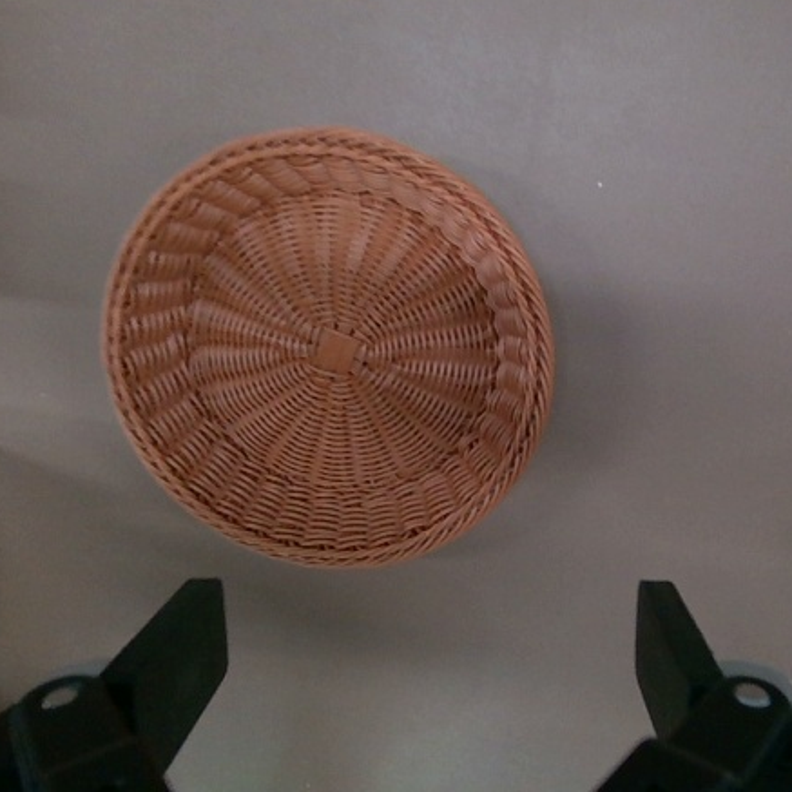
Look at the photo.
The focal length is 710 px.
(1) Is the basket located at (330,348) right of the gripper or left of it? Return JSON.
Solution: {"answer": "left"}
(2) Suppose you drive the end effector forward by 20 centimeters. Would you still come up short of the basket located at (330,348)? Return JSON.
Solution: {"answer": true}
(3) How much should the hand move up or down, in its own frame, to line up with the basket located at (330,348)? Report lengths in centimeters. Return JSON. Count down as positive.
Solution: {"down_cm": -0.9}
